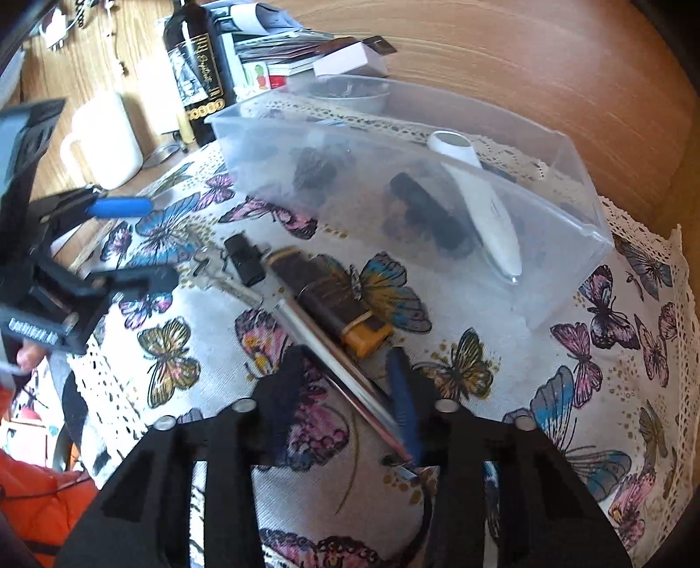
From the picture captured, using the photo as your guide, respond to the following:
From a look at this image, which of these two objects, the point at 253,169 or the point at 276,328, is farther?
the point at 253,169

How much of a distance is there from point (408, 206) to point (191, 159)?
28.2 cm

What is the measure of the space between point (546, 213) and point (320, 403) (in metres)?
0.128

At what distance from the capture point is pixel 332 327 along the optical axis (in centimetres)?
12.2

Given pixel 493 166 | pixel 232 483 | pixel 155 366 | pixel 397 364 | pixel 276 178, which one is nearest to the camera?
pixel 232 483

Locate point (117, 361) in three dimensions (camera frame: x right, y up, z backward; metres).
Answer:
(-0.144, -0.046, -0.122)

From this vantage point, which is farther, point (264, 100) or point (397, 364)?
point (264, 100)

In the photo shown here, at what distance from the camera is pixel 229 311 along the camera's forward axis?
144 mm

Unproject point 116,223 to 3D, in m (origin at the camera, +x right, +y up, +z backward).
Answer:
(-0.214, 0.062, -0.181)

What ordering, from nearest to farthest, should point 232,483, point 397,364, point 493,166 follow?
point 232,483, point 397,364, point 493,166

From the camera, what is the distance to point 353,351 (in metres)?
0.118

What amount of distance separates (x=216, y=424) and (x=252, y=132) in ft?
0.521

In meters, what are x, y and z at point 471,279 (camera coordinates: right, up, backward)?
(0.074, 0.006, -0.143)

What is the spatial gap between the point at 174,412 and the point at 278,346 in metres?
0.069

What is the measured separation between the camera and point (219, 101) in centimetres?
25.1

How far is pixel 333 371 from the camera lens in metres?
0.114

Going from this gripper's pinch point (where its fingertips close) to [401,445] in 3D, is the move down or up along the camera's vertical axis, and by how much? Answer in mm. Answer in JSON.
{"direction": "down", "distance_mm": 28}

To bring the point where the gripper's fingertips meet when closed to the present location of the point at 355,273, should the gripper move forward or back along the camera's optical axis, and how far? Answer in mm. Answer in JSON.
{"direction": "forward", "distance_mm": 25}

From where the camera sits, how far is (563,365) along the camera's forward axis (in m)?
0.112

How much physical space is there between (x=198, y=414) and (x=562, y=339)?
207 mm

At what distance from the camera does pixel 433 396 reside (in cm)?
8.3

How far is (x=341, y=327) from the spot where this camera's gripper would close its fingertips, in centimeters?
2.2

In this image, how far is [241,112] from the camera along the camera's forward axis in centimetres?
17.2

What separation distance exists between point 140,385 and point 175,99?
1.308 ft

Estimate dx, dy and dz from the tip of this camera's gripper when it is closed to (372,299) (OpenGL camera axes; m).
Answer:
(0.014, 0.031, -0.015)

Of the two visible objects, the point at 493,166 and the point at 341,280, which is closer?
the point at 341,280

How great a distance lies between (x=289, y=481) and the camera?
93mm
